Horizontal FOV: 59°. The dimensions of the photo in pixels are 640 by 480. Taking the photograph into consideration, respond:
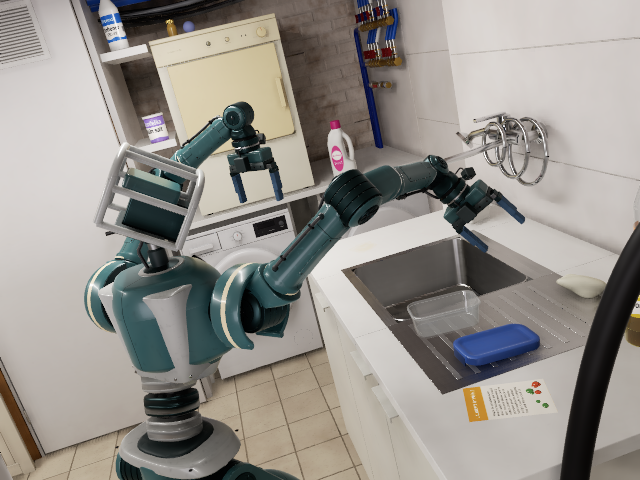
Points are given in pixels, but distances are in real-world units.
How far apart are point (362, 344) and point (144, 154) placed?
25.71 inches

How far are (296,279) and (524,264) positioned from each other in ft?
2.48

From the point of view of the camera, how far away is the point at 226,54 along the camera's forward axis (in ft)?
8.68

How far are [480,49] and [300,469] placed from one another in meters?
1.75

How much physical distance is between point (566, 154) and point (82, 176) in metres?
1.98

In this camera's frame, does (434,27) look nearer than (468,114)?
No

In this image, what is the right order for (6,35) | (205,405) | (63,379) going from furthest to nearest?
1. (205,405)
2. (63,379)
3. (6,35)

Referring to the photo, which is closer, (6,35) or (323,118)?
(6,35)

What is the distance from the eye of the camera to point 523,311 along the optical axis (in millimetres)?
1300

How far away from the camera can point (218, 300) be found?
1.10 meters

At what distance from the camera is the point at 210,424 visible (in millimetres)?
1278

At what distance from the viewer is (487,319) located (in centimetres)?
130.3

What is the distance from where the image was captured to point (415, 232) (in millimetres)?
1963

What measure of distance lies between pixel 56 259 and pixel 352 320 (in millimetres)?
1711

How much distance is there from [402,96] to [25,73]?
182.4cm

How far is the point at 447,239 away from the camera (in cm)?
183.0

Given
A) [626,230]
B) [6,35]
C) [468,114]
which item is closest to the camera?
[626,230]

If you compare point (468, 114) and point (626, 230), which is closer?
point (626, 230)

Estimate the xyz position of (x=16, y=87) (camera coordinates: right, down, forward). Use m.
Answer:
(-1.268, -0.637, 2.351)

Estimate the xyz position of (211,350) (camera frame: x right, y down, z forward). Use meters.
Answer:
(-0.227, 0.231, 1.178)

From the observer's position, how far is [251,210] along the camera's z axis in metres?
2.86

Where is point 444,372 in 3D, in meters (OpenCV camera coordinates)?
(0.254, 0.270, 1.149)

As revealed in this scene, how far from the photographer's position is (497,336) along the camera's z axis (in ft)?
3.94
